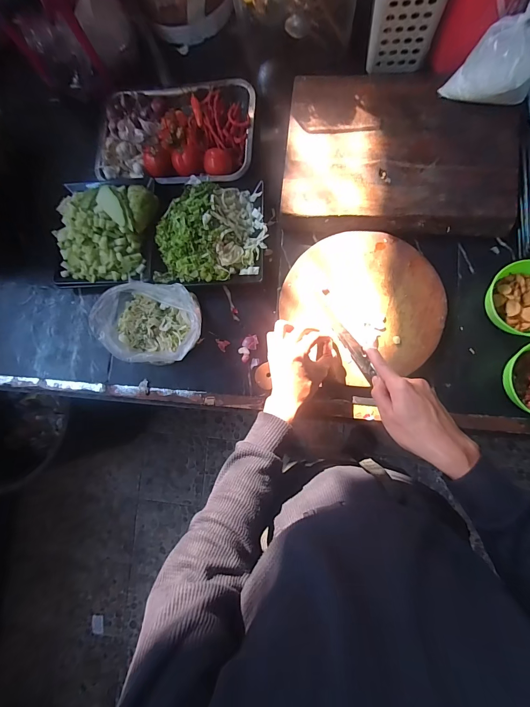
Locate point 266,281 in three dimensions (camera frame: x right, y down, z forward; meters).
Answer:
(0.003, -0.129, 0.562)

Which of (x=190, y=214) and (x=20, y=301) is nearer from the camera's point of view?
(x=190, y=214)

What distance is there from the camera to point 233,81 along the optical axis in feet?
1.881

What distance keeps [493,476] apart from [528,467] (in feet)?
3.801

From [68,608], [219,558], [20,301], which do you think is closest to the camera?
[219,558]

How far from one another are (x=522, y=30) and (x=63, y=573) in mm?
2090

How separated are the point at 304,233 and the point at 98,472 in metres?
1.398

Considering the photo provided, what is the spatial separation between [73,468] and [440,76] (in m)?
1.751

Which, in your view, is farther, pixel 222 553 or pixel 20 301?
pixel 20 301

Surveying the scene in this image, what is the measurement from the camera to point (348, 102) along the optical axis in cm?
55.4

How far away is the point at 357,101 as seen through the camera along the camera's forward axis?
0.551m

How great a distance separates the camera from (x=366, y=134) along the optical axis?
54.3cm

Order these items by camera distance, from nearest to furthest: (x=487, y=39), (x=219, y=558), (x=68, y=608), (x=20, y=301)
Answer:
(x=219, y=558), (x=487, y=39), (x=20, y=301), (x=68, y=608)

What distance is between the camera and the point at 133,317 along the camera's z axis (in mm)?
552

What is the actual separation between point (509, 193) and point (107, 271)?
68.2 cm

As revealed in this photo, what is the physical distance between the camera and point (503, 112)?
0.511m

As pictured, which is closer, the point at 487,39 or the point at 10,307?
the point at 487,39

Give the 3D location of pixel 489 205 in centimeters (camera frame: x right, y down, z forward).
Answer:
(35.5, -23.5, 49.9)

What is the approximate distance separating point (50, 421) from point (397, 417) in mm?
1210

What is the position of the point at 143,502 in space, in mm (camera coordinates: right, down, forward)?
(-529, 650, 1372)

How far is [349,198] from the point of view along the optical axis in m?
0.530

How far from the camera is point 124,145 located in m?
0.580

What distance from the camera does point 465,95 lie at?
1.664ft
